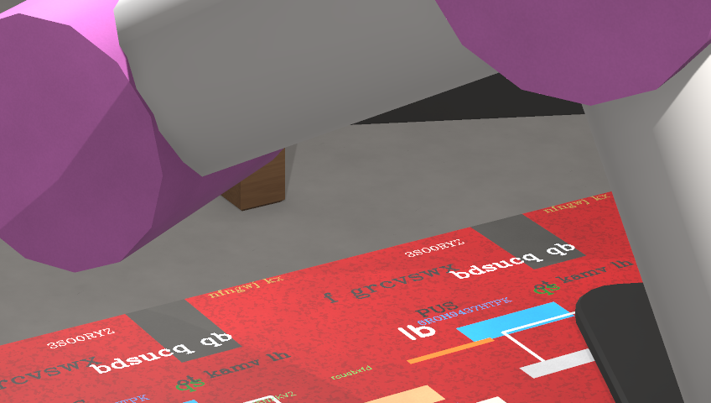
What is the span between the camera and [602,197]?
4.900 feet

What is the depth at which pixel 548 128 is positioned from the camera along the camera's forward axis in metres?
3.24

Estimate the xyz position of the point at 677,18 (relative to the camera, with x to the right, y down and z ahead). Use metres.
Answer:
(0.094, -0.053, 0.822)

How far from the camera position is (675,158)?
859 mm

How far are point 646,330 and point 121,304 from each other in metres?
1.53

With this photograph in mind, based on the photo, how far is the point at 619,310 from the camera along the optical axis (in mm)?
1351

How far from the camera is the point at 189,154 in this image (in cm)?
104.7

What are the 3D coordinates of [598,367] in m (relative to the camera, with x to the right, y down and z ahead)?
(0.113, 0.077, 1.315)

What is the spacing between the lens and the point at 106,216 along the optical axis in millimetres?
1064

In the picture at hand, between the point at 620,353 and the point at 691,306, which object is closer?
the point at 691,306

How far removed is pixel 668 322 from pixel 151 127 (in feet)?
0.78

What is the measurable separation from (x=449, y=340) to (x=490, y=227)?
0.424 feet

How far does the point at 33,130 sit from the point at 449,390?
1.000 feet

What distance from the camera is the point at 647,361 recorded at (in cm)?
130.4

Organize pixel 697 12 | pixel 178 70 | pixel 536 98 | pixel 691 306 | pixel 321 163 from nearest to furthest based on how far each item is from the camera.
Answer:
1. pixel 697 12
2. pixel 691 306
3. pixel 178 70
4. pixel 536 98
5. pixel 321 163

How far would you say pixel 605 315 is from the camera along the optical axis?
134.6cm

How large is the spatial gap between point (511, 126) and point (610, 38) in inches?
94.90

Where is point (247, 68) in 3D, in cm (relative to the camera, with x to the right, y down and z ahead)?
(-3.8, -4.7, 98.7)

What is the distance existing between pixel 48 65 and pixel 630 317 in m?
0.40

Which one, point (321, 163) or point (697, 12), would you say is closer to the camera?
point (697, 12)

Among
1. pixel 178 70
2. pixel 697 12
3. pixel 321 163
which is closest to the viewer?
pixel 697 12

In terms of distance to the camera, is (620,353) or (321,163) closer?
(620,353)

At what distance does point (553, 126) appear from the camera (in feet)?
10.65
